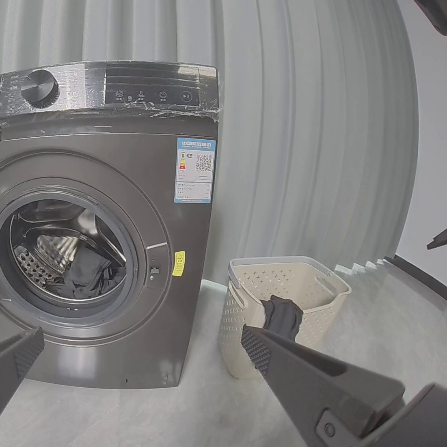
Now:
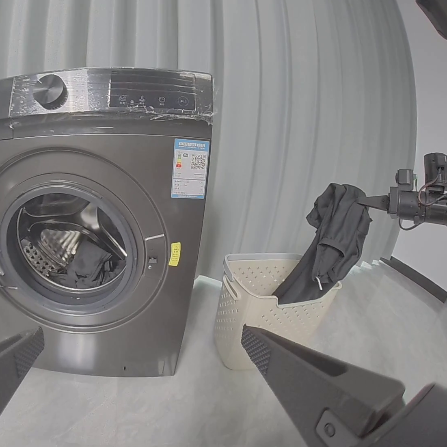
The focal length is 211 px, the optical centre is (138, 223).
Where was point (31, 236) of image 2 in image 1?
[27, 242]
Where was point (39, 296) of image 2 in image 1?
[34, 309]
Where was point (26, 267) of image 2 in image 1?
[20, 277]
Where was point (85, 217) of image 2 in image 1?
[82, 222]
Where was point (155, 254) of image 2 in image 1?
[157, 263]
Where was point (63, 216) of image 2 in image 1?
[60, 221]
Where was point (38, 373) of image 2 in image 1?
[37, 386]
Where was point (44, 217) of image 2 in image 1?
[40, 222]
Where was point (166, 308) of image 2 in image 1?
[169, 320]
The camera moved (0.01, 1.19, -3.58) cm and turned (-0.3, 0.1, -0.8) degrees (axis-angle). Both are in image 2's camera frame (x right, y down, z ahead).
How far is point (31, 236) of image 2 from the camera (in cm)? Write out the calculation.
In image 1: (27, 242)
Lens distortion: too large to triangulate
Estimated depth: about 73.5 cm
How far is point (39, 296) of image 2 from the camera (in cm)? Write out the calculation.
In image 1: (34, 309)
Lens distortion: too large to triangulate
Estimated depth: about 49.4 cm
